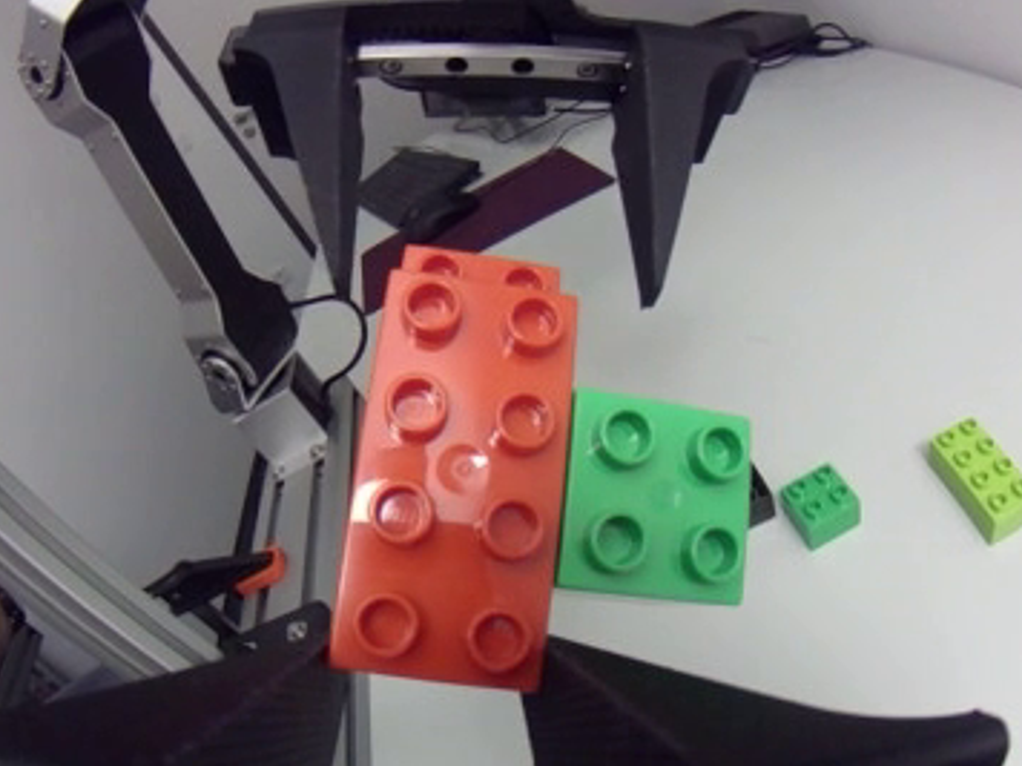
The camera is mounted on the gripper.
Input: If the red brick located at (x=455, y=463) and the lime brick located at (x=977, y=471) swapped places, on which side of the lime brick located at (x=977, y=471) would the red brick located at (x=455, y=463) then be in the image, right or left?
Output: right
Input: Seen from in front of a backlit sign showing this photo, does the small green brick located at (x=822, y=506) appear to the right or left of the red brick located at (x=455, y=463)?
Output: right
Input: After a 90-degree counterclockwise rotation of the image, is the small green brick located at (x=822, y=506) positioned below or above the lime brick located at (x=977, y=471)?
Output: below
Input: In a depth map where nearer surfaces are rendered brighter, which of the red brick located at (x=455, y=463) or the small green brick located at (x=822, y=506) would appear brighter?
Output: the red brick
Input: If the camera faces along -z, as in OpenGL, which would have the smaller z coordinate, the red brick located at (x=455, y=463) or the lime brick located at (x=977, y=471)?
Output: the lime brick
